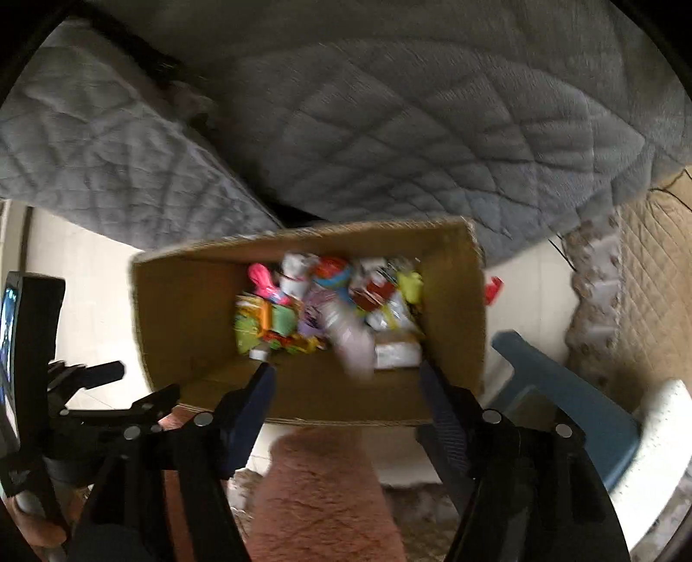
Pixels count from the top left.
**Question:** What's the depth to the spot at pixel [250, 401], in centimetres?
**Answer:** 8.5

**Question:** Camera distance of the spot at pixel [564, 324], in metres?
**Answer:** 0.536

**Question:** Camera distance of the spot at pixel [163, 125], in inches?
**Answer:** 4.3

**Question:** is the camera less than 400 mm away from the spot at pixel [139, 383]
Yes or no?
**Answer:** no

